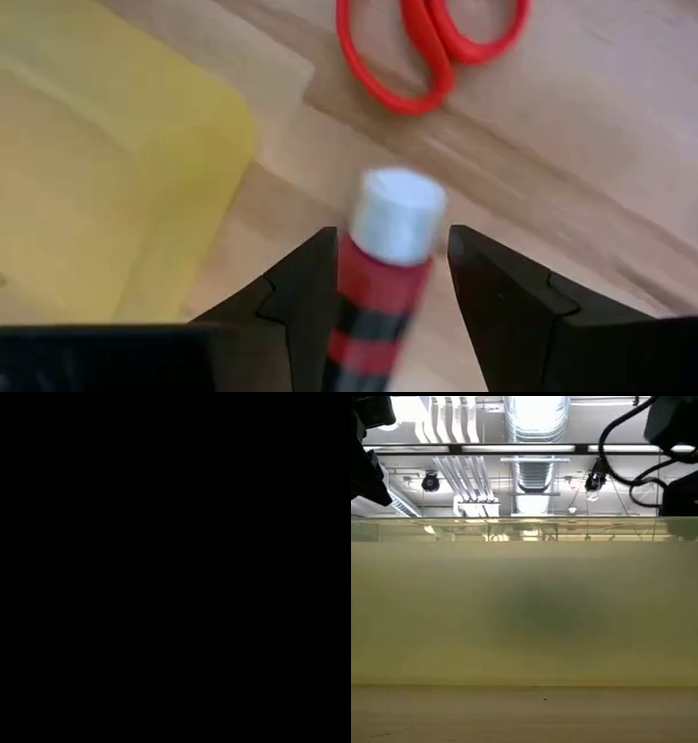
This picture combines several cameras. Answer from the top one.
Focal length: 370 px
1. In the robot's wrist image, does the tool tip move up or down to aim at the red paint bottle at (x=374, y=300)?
down
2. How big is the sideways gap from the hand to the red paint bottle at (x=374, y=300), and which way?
0.7 centimetres to the left
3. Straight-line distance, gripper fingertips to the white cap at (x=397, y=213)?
1.9 centimetres
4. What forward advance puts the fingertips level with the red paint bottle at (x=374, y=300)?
1.3 centimetres
